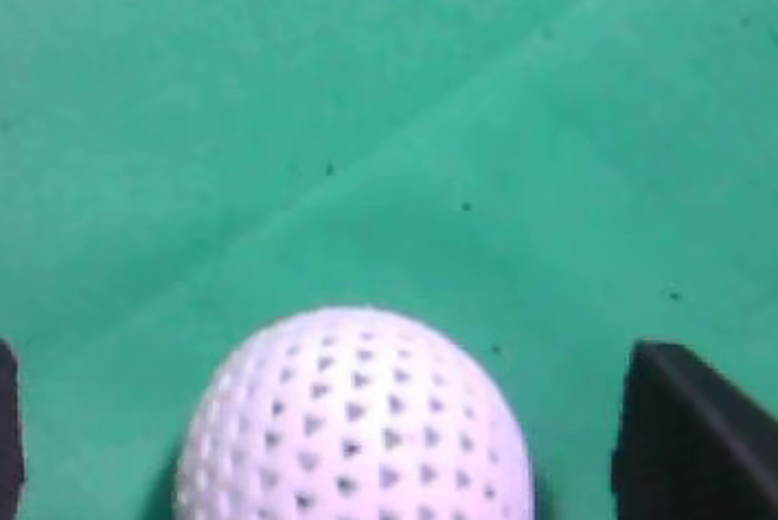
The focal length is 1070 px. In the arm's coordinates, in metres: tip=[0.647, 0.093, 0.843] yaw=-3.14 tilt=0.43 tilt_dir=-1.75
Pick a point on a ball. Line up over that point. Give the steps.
Ball: at (353, 499)
Spot straight below the gripper: (329, 424)
Gap right in the image ≈ 0.001 m
Gap up in the image ≈ -0.003 m
Image right, in the arm's axes = (cos(yaw), sin(yaw)) = (cos(-3.14), sin(-3.14)) = (-1.000, -0.002)
Image up, in the arm's axes = (-sin(yaw), cos(yaw)) = (0.002, -1.000)
Move = gap right × image right + gap up × image up = 0.001 × (-1.000, -0.002) + (-0.003) × (0.002, -1.000) = (-0.001, 0.003) m
Target = tip + move = (0.647, 0.093) + (-0.001, 0.003) = (0.646, 0.096) m
Length of the move = √((-0.001)² + 0.003²) = 0.003 m
Lined up already (within 0.02 m)? 0.003 < 0.02, so yes
